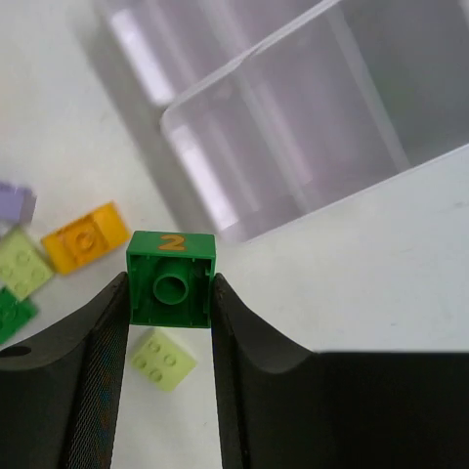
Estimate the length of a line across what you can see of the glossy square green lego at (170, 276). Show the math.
Physical size ≈ 3.7 cm
Edge pixels: (168, 325), (172, 232)
Apparent size = √((172 - 168)² + (325 - 232)²) = 93 px
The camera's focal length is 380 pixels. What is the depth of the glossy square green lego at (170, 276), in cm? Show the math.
Distance = focal length · physical size / apparent size = 380 · 3.7 / 93 = 15.1 cm
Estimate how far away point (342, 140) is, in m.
0.270
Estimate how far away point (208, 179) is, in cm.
30.3
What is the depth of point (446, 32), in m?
0.191
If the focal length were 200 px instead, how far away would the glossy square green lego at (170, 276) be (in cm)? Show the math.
Distance = focal length · physical size / apparent size = 200 · 3.7 / 93 = 8.0 cm
